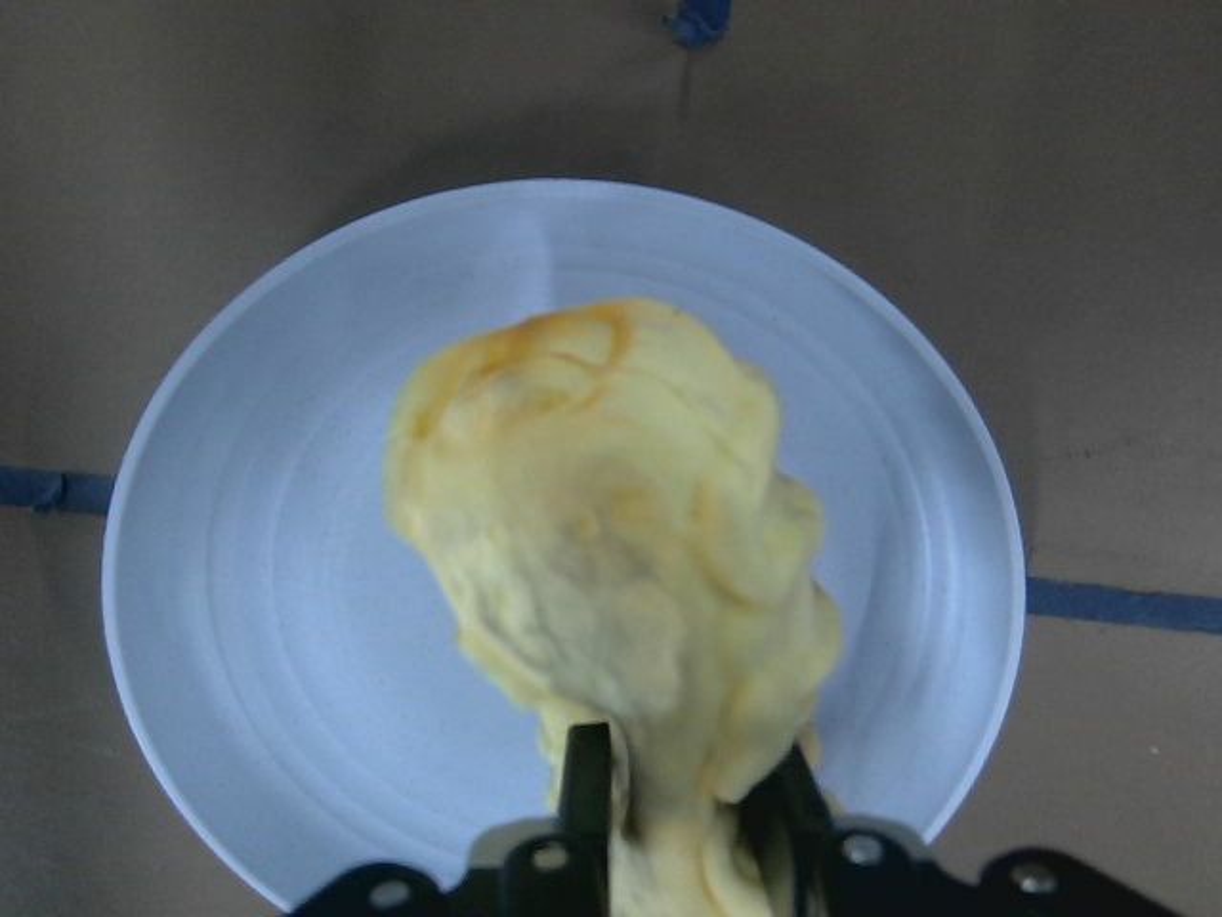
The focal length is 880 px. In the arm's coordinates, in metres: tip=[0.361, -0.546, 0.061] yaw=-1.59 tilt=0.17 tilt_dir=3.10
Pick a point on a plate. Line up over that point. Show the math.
Plate: at (312, 717)
Going straight down, the gripper lands at: (682, 784)
Gap right in the image: about -0.090 m
Gap up in the image: about -0.021 m, after correcting for the viewing angle (in raw pixels, the point is above the landing spot)
Image right, in the arm's axes = (cos(yaw), sin(yaw)) = (cos(-1.59), sin(-1.59)) = (-0.019, -1.000)
Image up, in the arm's axes = (-sin(yaw), cos(yaw)) = (1.000, -0.019)
Move = gap right * image right + gap up * image up = -0.090 * (-0.019, -1.000) + (-0.021) * (1.000, -0.019) = (-0.019, 0.090) m
Target = tip + move = (0.361, -0.546) + (-0.019, 0.090) = (0.342, -0.456) m
Length of the move = sqrt((-0.019)^2 + 0.090^2) = 0.092 m
Lined up to begin with (within 0.02 m)? 0.092 >= 0.02, so no
